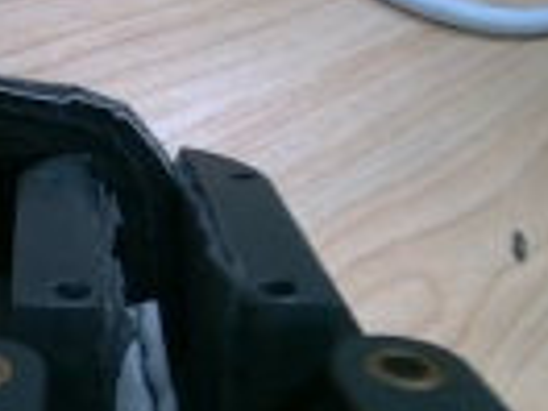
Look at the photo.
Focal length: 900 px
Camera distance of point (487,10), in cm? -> 20.9 cm
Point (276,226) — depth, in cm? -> 8.9 cm
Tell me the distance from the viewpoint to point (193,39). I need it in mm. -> 172 mm
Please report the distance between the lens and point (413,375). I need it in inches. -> 3.0 in
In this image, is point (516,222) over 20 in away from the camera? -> no
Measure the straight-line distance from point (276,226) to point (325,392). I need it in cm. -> 1.9 cm
